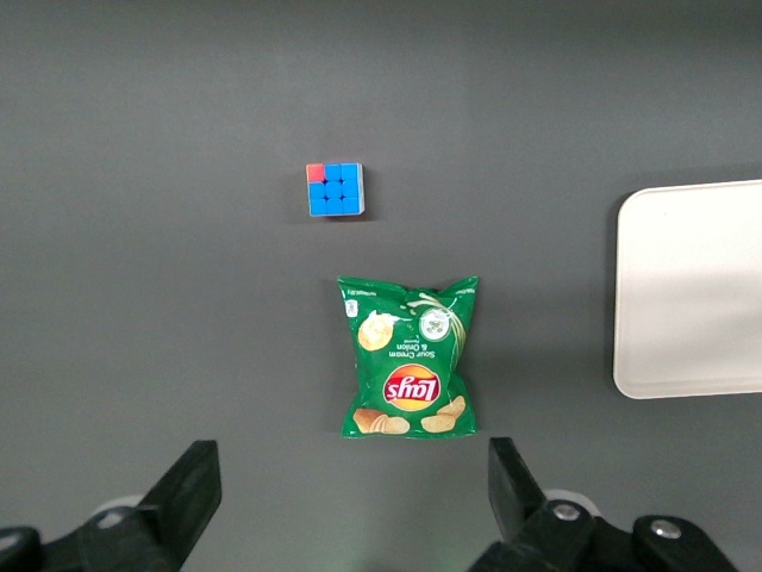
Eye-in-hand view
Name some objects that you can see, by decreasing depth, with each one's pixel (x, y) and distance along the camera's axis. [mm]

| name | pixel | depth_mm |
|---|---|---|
| white tray | [688, 305] | 562 |
| green chip bag | [408, 344] | 532 |
| rubik's cube | [333, 190] | 497 |

